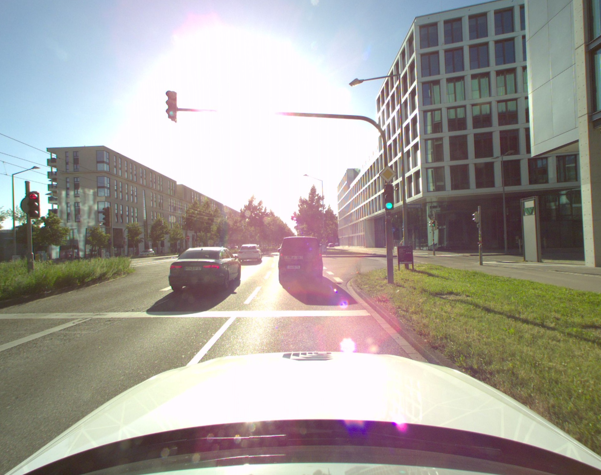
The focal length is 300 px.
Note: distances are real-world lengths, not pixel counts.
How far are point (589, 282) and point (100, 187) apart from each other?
81.3 m

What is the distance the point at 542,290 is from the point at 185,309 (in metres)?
10.3

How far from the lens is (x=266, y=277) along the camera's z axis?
43.5 ft

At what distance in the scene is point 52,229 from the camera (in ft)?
122

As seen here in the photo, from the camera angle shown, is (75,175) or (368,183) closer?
(368,183)

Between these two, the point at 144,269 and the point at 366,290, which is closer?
the point at 366,290

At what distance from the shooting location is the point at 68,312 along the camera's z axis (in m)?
7.07

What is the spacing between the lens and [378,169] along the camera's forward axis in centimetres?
950

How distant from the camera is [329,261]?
22402 millimetres

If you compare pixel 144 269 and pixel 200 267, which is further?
pixel 144 269

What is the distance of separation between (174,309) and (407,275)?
8334mm

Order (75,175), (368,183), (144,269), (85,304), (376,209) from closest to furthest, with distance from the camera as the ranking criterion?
(85,304) < (144,269) < (376,209) < (368,183) < (75,175)

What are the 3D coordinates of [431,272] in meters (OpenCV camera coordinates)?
(5.61, 1.48, 12.66)

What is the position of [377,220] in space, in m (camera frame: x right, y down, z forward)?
(17.84, -3.86, 69.37)

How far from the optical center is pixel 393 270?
13719mm

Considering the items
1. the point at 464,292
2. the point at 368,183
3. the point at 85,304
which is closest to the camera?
the point at 464,292

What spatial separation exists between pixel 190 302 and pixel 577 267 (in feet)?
55.6

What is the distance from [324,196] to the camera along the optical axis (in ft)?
178

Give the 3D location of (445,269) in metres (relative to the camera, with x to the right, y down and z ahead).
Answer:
(7.10, 1.57, 14.54)

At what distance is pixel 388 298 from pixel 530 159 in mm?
35930

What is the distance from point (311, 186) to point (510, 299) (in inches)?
1960

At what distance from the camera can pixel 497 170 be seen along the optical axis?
110 feet

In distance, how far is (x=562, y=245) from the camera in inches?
1409
